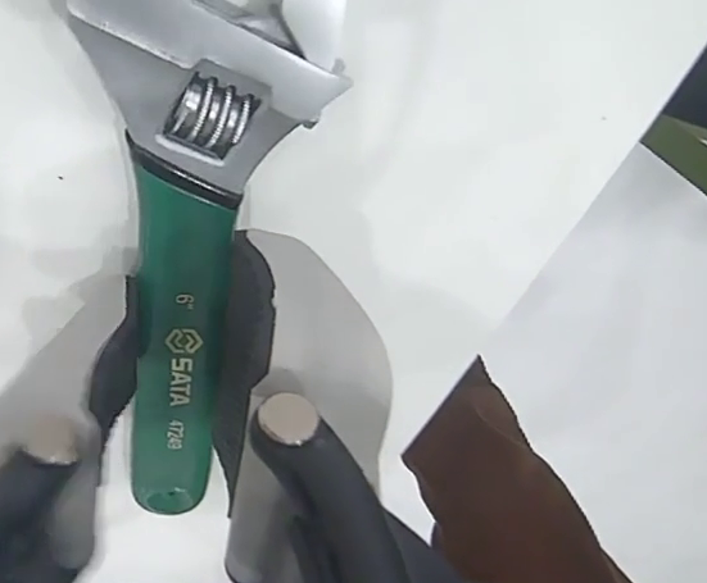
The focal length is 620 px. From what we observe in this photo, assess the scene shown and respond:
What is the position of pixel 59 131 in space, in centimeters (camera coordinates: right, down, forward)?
(-4.6, -2.6, 9.0)

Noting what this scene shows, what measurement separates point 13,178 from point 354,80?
0.058 meters

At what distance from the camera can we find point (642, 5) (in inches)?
3.99

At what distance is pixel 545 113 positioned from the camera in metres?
0.110

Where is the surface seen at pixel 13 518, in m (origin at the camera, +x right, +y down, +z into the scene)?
(-0.041, 0.028, 0.067)

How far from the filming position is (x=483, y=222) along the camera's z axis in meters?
0.122

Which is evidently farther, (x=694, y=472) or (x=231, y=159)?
(x=694, y=472)

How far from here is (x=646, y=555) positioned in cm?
176.2

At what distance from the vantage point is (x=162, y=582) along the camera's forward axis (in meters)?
0.204

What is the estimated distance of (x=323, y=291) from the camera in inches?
4.19

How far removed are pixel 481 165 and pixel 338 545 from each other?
6.9 cm

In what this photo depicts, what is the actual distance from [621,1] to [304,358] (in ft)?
0.232

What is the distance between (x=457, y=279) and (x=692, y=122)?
706 millimetres

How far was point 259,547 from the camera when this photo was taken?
87mm

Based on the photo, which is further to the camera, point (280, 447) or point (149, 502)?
point (149, 502)

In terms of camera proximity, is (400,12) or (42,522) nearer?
(42,522)

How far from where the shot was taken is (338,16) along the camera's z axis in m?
0.090

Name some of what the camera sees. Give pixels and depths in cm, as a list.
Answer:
- green-handled adjustable steel wrench (202, 54): 8.6 cm
